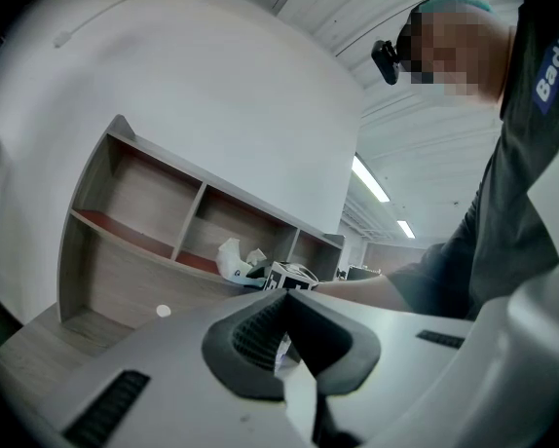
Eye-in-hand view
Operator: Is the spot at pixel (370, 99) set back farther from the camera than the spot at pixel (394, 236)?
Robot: no
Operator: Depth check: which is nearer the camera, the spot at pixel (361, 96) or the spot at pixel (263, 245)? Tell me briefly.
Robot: It's the spot at pixel (263, 245).
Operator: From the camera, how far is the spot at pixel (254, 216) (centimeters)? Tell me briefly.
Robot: Maybe 54.1 cm.
